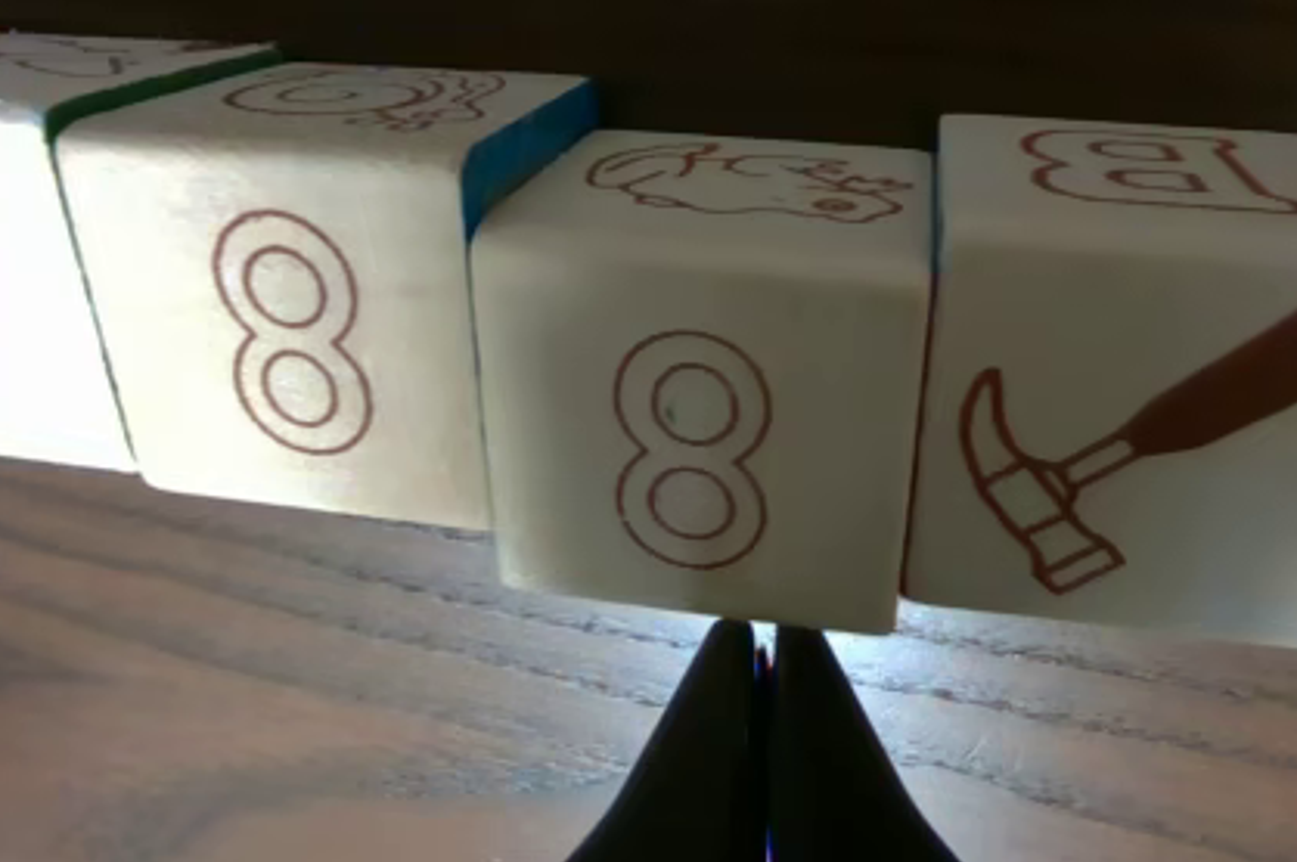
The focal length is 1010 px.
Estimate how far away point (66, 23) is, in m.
0.096
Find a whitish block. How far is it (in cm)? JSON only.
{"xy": [280, 193], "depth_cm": 6.5}
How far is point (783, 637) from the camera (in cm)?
8.2
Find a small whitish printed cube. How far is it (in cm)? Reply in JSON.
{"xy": [702, 277], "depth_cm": 6.2}
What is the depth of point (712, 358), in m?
0.064
